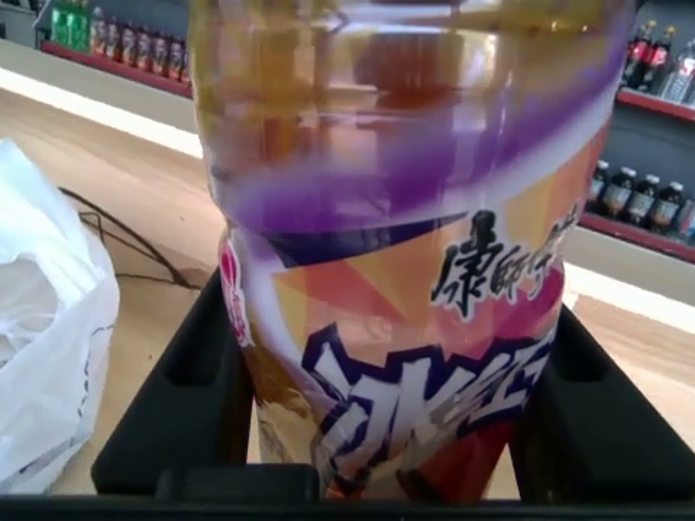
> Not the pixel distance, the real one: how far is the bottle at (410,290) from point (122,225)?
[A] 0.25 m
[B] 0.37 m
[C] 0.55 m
C
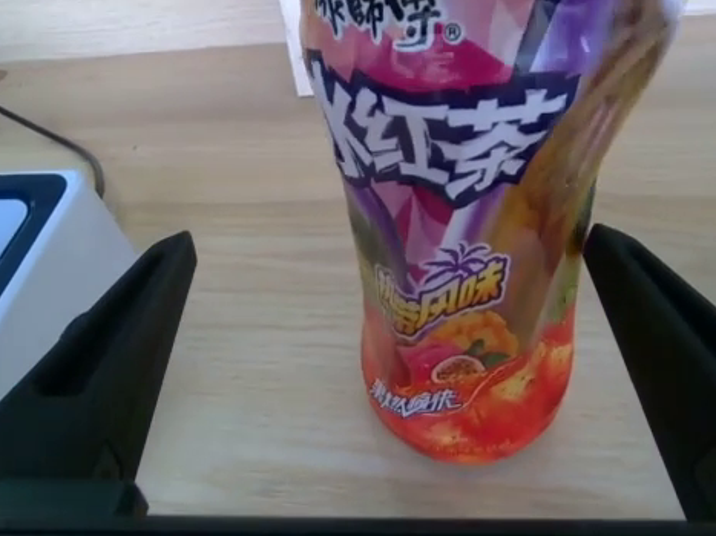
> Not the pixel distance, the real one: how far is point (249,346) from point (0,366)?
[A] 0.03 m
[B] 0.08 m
B
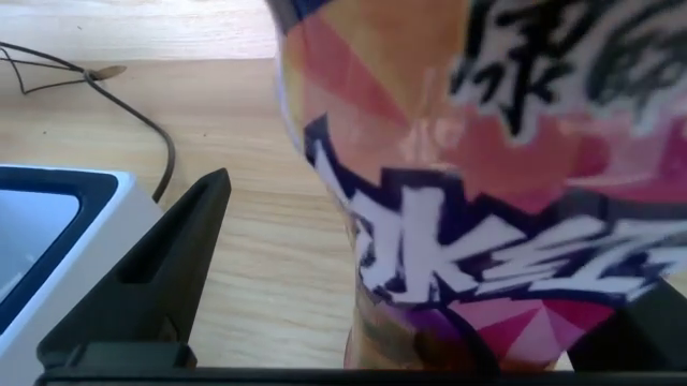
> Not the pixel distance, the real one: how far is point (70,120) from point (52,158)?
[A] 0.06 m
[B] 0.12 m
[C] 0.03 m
A
